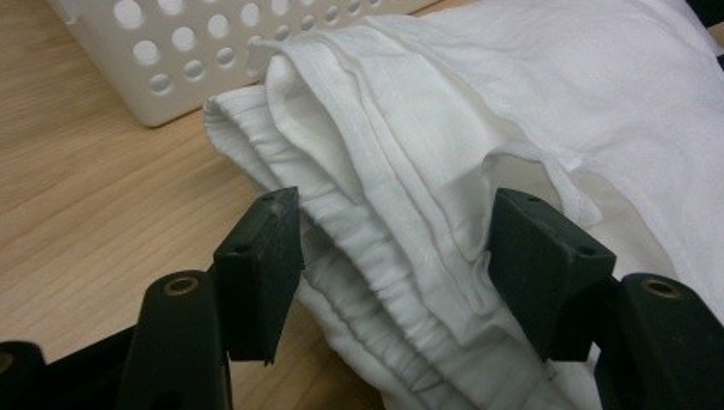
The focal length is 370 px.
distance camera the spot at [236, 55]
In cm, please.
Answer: 16.9
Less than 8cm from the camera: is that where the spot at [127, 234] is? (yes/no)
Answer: No.
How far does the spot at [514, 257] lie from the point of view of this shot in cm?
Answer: 8.5
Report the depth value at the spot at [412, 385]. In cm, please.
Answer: 9.0
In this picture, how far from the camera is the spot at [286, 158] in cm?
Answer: 11.1
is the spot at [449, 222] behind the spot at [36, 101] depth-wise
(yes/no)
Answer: No.
